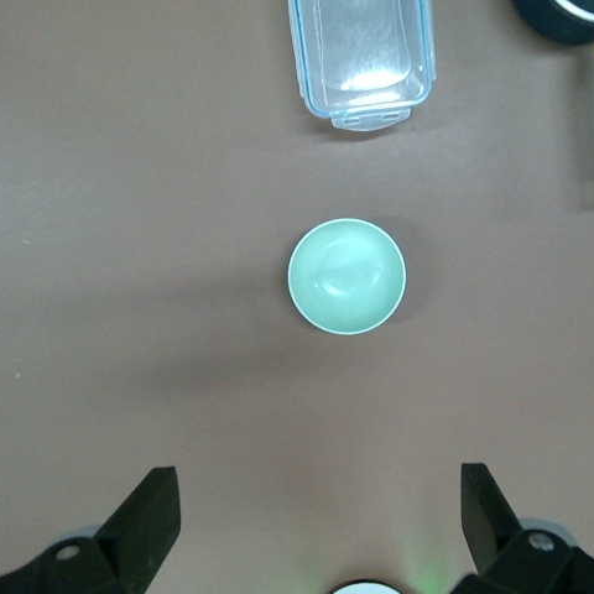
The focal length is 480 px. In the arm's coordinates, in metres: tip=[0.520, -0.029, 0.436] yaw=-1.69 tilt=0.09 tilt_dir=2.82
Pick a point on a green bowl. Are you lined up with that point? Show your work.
Green bowl: at (347, 271)
Going straight down, the gripper lands at: (346, 277)
Gap right in the picture ~ 0.001 m
Gap up in the picture ~ 0.007 m
Picture right, in the arm's axes = (cos(yaw), sin(yaw)) = (cos(-1.69), sin(-1.69)) = (-0.119, -0.993)
Picture up, in the arm's axes = (-sin(yaw), cos(yaw)) = (0.993, -0.119)
Move = gap right * picture right + gap up * picture up = 0.001 * (-0.119, -0.993) + 0.007 * (0.993, -0.119) = (0.007, -0.002) m
Target = tip + move = (0.520, -0.029) + (0.007, -0.002) = (0.527, -0.031) m
Length of the move = sqrt(0.007**2 + (-0.002)**2) = 0.007 m
Lined up (within 0.02 m)? 0.007 < 0.02, so yes
